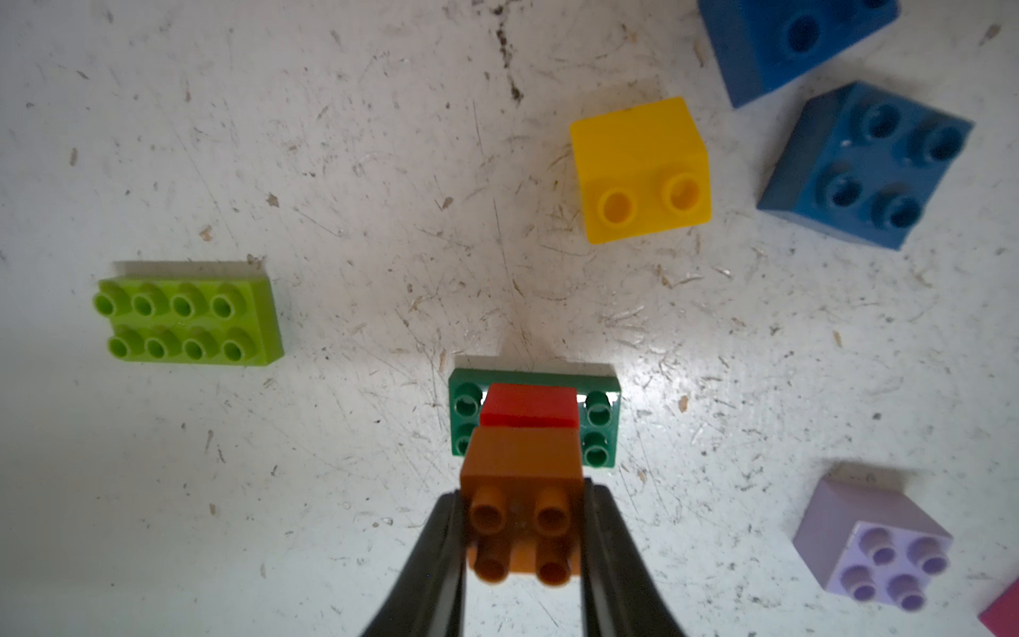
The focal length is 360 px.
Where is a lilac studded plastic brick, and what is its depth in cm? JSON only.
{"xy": [872, 547], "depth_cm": 12.0}
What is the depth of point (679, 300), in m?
0.130
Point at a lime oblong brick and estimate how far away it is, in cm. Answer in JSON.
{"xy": [196, 321], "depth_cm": 13.9}
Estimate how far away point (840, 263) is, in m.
0.122
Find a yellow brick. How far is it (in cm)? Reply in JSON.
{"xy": [638, 149], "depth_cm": 9.5}
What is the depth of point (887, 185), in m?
0.098
